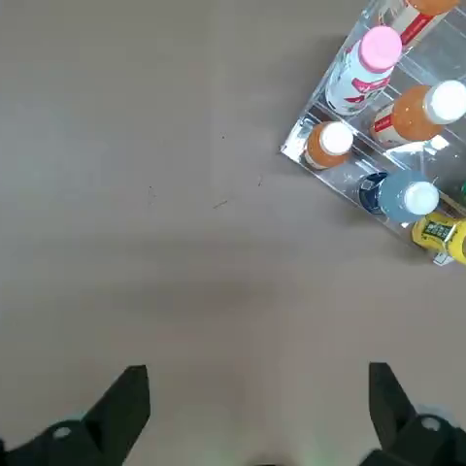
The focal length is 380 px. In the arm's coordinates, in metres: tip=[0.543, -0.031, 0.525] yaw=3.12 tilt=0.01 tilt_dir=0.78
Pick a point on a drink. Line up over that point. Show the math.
Drink: pixel (420, 112)
Where the gripper would land: (280, 229)
Gap right in the picture: about 0.149 m
Gap up in the picture: about 0.149 m
Picture right, in the arm's axes = (cos(yaw), sin(yaw)) = (cos(3.12), sin(3.12)) = (-1.000, 0.022)
Picture up, in the arm's axes = (-sin(yaw), cos(yaw)) = (-0.022, -1.000)
Move = gap right * picture right + gap up * picture up = 0.149 * (-1.000, 0.022) + 0.149 * (-0.022, -1.000) = (-0.152, -0.146) m
New position = tip + move = (0.543, -0.031) + (-0.152, -0.146) = (0.391, -0.177) m
Distance to move = sqrt((-0.152)^2 + (-0.146)^2) = 0.211 m
Lined up to begin with (within 0.02 m)? 0.211 >= 0.02, so no
